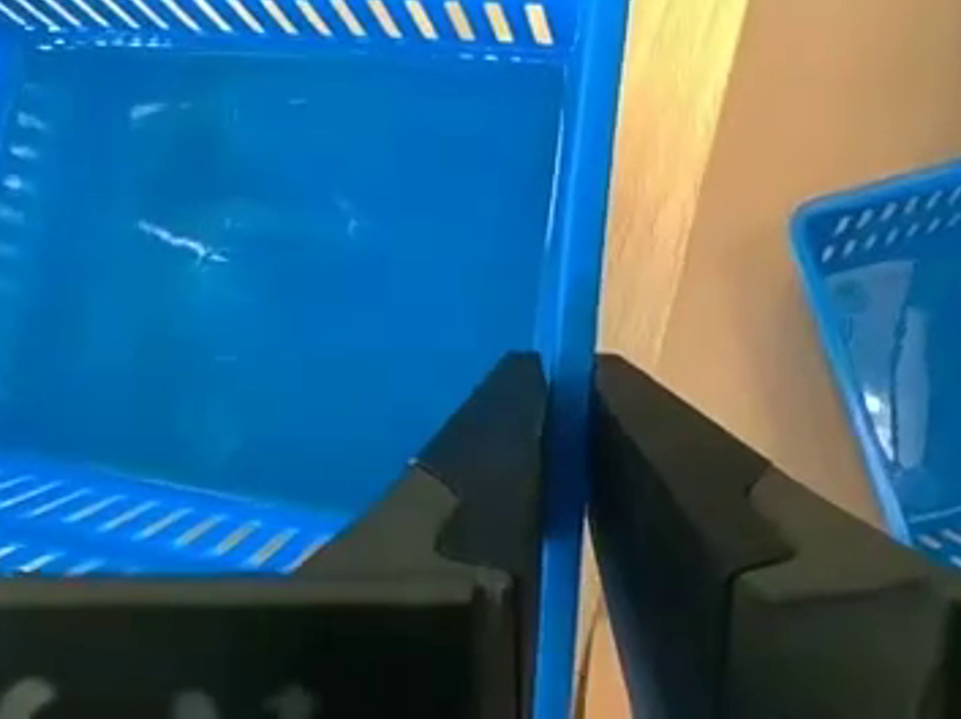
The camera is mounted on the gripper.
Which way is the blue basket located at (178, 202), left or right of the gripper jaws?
Left.

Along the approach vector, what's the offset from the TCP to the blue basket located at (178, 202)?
10.0cm.

